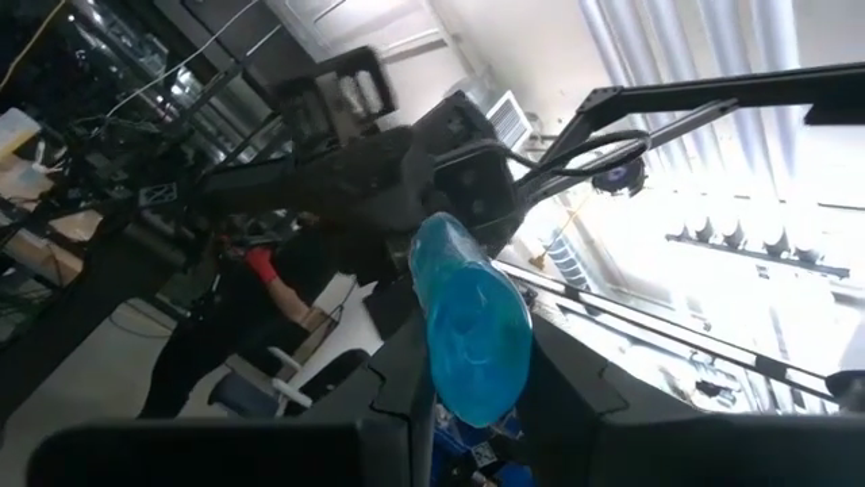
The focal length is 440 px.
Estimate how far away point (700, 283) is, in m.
2.671
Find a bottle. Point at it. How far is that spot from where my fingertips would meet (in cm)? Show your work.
Where the fingertips would meet: at (476, 324), depth ≈ 11.0 cm
Bottle: at (479, 322), depth ≈ 8.6 cm
Ahead = object depth − fingertip depth = 8.6 − 11.0 = -2.4 cm
Right of the fingertips ≈ -0.2 cm
Down from the fingertips ≈ -0.4 cm
Total distance = √(ahead² + right² + down²) = √((-2.4)² + (-0.2)² + (-0.4)²) = 2.4 cm
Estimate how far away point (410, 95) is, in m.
4.205
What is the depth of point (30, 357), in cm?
41.6
